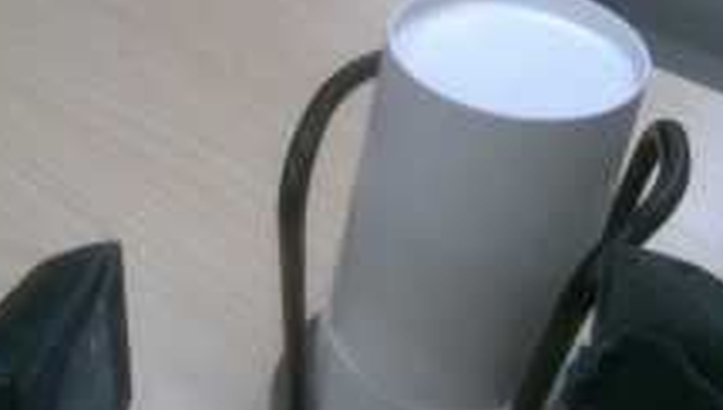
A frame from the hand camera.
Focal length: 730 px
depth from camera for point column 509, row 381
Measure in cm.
18.6 centimeters
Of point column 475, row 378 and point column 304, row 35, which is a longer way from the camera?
point column 304, row 35
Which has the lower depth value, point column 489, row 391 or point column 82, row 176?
point column 489, row 391
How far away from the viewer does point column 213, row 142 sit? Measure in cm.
37.1 centimeters
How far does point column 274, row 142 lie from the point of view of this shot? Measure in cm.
37.5 centimeters
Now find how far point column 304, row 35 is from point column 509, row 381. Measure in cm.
31.3 centimeters
